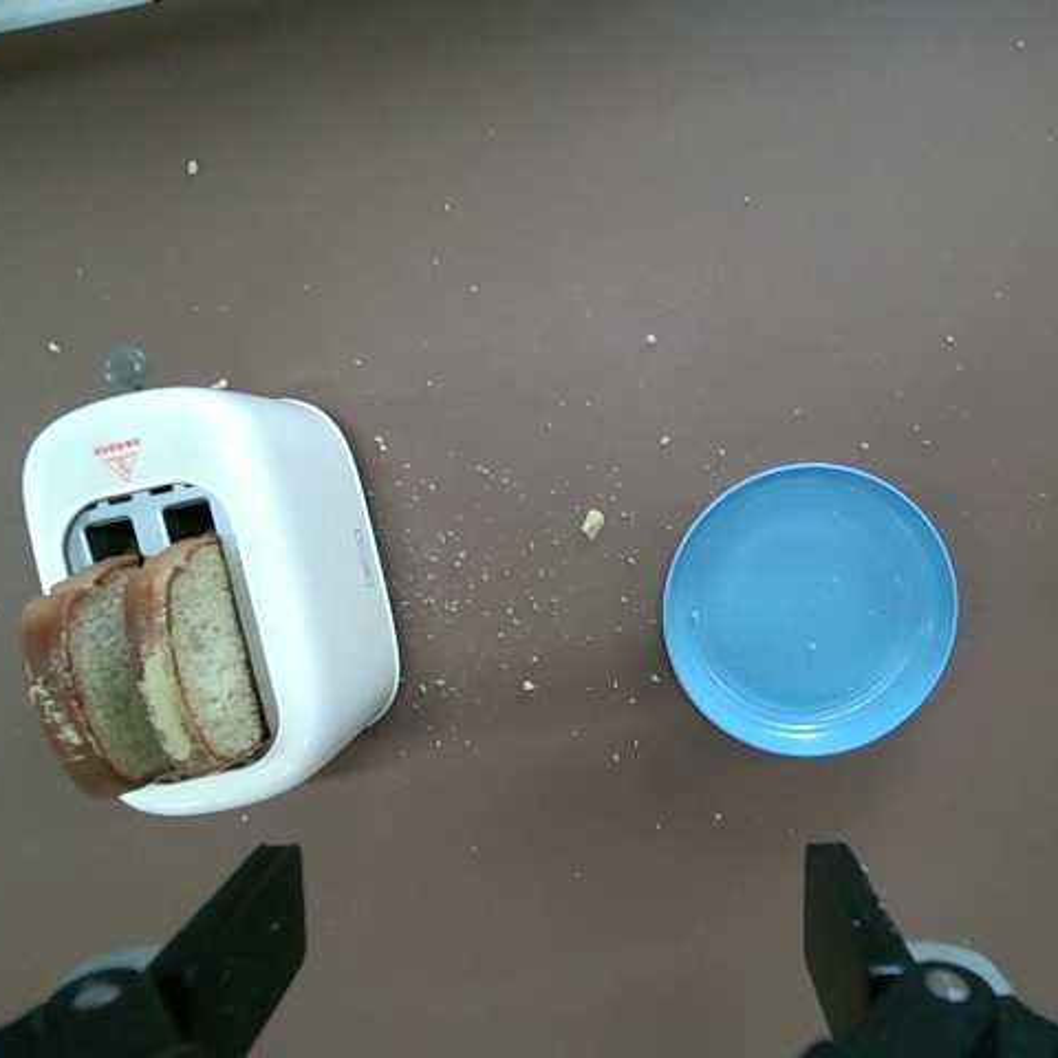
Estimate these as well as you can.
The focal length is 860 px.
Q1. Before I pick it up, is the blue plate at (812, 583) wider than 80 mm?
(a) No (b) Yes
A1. b

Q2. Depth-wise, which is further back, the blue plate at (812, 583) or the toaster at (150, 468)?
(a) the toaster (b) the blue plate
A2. b

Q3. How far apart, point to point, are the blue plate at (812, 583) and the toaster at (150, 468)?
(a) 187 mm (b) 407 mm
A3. b

